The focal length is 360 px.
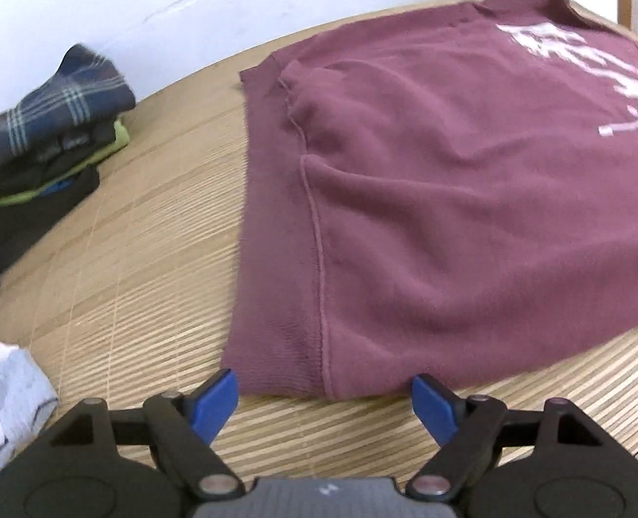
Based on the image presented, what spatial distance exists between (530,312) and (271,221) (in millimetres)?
183

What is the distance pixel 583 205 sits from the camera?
190 mm

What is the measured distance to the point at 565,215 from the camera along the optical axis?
189mm

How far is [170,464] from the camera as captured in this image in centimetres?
6.4

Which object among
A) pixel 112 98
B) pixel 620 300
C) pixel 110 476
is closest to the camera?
pixel 110 476

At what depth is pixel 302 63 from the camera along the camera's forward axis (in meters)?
0.46

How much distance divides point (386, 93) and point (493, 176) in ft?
0.52

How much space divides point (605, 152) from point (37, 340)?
1.744 feet

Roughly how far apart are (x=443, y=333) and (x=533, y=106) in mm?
245

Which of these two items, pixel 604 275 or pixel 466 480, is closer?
pixel 466 480

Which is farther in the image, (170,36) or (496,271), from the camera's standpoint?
(170,36)

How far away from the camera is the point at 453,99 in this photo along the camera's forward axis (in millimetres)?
307

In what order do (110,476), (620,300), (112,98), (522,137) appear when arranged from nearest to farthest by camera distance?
(110,476) < (620,300) < (522,137) < (112,98)

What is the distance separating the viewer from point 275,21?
624 mm

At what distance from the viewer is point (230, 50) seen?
643 millimetres

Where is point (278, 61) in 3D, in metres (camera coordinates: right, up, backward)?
(-0.061, 0.293, -0.478)

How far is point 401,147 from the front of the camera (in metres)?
0.28

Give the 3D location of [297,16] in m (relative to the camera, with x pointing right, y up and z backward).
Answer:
(-0.048, 0.502, -0.626)

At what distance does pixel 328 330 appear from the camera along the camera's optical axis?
7.35 inches

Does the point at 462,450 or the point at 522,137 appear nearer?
the point at 462,450

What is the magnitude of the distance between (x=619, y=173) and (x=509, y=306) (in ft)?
0.53

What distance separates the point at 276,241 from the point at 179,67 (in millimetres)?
604

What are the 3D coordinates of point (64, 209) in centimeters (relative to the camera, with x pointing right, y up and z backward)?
(-35.5, 7.5, -41.3)
